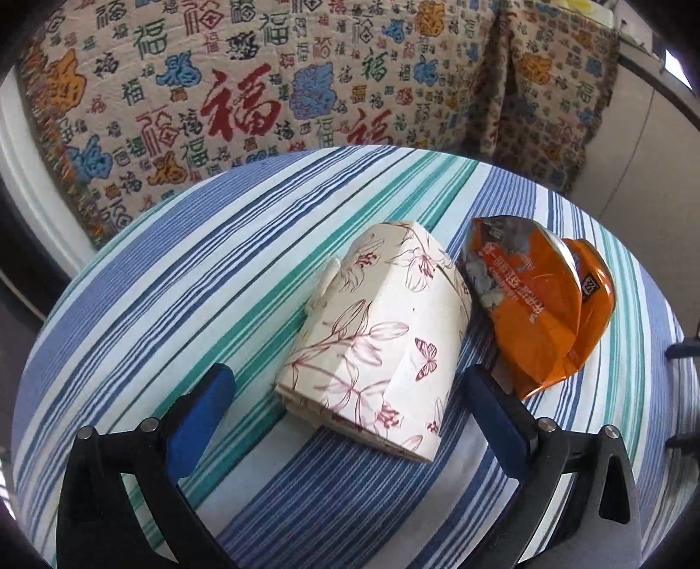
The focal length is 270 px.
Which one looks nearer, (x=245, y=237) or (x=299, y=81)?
(x=245, y=237)

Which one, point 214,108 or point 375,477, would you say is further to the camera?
point 214,108

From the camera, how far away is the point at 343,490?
8.3cm

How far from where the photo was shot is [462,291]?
108 millimetres

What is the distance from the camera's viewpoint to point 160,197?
0.33 m

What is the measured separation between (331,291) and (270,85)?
0.38 m

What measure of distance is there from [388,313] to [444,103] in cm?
66.2

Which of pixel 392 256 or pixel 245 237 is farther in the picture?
pixel 245 237

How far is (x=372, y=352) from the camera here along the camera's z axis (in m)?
0.07

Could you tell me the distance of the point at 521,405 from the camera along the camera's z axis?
2.79 inches

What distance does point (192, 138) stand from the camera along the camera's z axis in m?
0.30

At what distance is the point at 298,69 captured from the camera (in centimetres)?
30.5

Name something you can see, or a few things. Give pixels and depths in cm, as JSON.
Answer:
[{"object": "striped round table", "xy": [175, 272], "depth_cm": 14.7}, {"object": "crushed orange drink can", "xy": [543, 298], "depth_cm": 8.6}]

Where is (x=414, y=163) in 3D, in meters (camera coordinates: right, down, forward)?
(0.063, -0.114, 0.225)

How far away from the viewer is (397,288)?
0.09 meters

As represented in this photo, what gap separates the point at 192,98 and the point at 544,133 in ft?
2.57

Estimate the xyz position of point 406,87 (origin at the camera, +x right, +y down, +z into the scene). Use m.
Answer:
(0.125, -0.412, 0.434)

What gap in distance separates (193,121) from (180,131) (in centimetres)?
2.2
